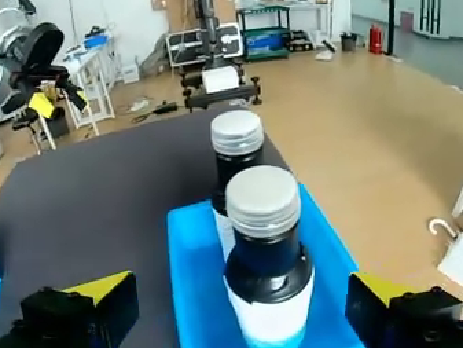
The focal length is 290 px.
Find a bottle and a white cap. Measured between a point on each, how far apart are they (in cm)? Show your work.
Bottle: at (268, 270), depth ≈ 16.8 cm
White cap: at (263, 198), depth ≈ 14.6 cm
Offset in the image plane ≈ 4.5 cm
Depth offset = 16.8 - 14.6 = 2.2 cm
Total distance = √(offset in the image plane² + depth offset²) = √(4.5² + 2.2²) = 5.0 cm
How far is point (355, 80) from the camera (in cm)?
288.0
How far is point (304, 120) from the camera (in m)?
2.279
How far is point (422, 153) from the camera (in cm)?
179.1
